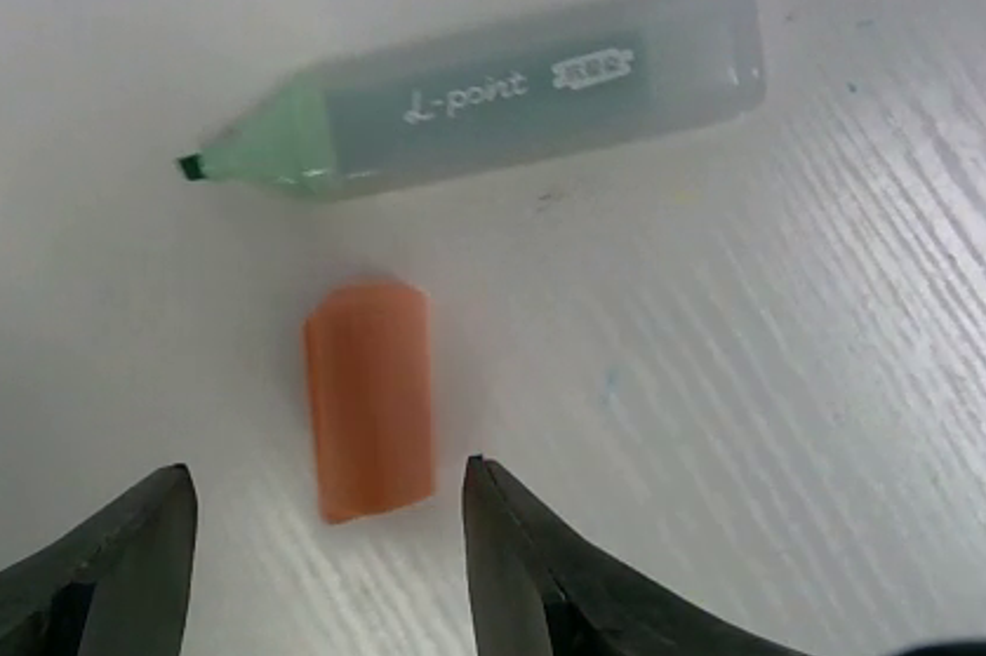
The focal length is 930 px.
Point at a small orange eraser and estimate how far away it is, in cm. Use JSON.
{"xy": [368, 330], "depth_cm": 16.3}
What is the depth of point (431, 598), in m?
0.18
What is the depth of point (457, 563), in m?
0.18
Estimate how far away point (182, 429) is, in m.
0.19
